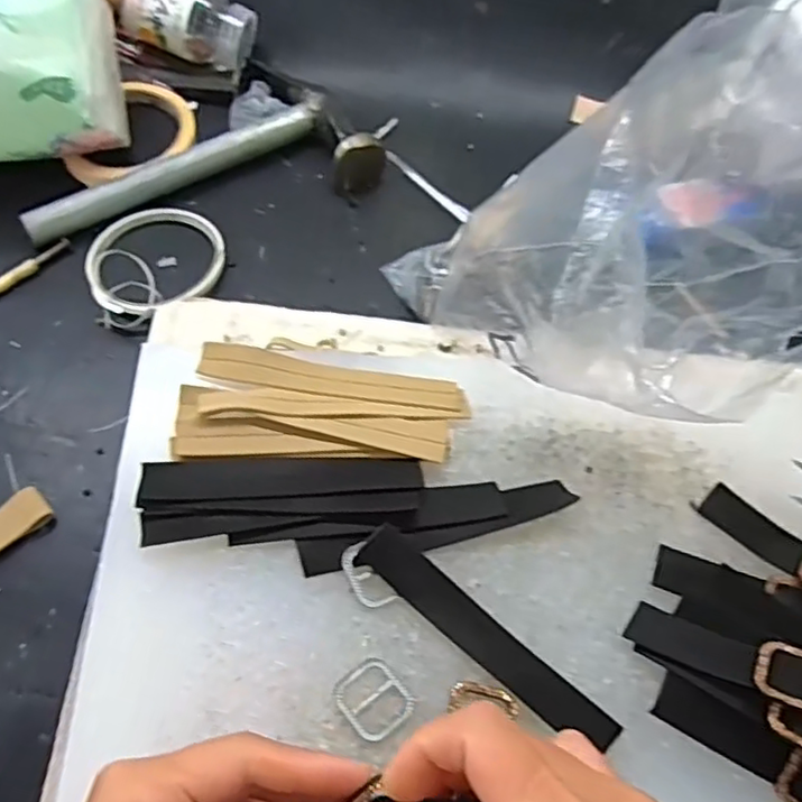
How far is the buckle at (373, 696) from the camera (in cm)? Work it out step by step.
Edges: (349, 670), (396, 733)
True size ≈ 3.3 cm
Size in pixels = √((396 − 349)² + (733 − 670)²) = 79 px
Focal length ≈ 710 px
Depth = focal length × true size / size in pixels = 710 × 3.3 / 79 = 29.7 cm
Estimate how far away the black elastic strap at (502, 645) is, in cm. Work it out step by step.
Edges: (368, 538), (611, 745)
True size ≈ 13.7 cm
Size in pixels = √((611 − 368)² + (745 − 538)²) = 319 px
Depth = focal length × true size / size in pixels = 710 × 13.7 / 319 = 30.5 cm
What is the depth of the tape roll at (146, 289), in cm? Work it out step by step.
Edges: (90, 294), (219, 230)
True size ≈ 9.0 cm
Size in pixels = √((219 − 90)² + (294 − 230)²) = 144 px
Depth = focal length × true size / size in pixels = 710 × 9.0 / 144 = 44.4 cm
